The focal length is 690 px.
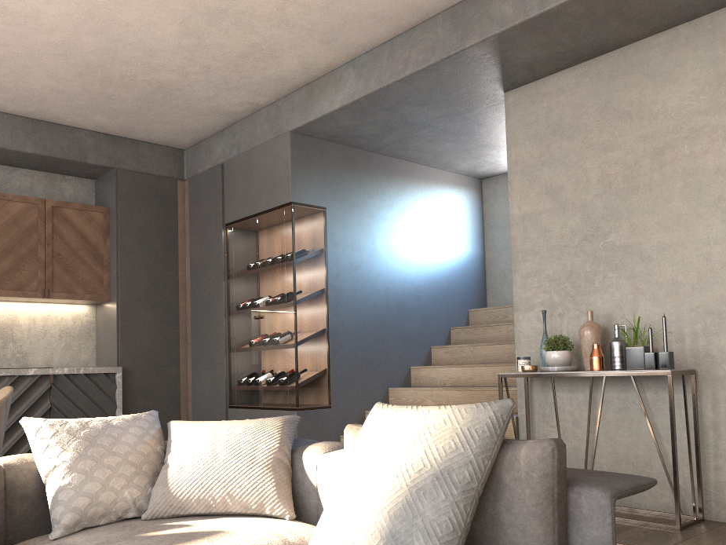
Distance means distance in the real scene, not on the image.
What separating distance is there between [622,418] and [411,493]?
9.32 ft

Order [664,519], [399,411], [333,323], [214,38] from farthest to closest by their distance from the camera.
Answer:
[333,323] → [214,38] → [664,519] → [399,411]

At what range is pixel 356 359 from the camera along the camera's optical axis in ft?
18.8

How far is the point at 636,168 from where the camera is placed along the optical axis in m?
4.17

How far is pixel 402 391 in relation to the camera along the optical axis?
580 cm

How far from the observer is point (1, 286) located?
5.69 m

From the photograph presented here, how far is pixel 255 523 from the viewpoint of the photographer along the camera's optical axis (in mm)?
2189

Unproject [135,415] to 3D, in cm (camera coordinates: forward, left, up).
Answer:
(259, 87, -54)

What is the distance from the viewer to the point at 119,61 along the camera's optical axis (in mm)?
4938

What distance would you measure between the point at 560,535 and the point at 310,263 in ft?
13.4

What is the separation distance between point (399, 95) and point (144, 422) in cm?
314

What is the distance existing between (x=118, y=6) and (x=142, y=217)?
2.51 metres

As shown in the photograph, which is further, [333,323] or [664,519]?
[333,323]

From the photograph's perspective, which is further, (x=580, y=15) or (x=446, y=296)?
(x=446, y=296)

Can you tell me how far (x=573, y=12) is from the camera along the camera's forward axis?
3.88m

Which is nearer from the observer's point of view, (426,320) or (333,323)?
(333,323)

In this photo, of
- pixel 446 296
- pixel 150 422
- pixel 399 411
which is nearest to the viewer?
pixel 399 411

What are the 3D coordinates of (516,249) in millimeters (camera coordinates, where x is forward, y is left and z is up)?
(4755, -1046, 154)

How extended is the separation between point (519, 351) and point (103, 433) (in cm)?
300

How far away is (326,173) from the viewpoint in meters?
5.75

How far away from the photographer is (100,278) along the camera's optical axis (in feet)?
20.5

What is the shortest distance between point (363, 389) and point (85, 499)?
12.0 ft

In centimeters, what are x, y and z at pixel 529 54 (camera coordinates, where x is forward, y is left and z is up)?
(436, -101, 132)
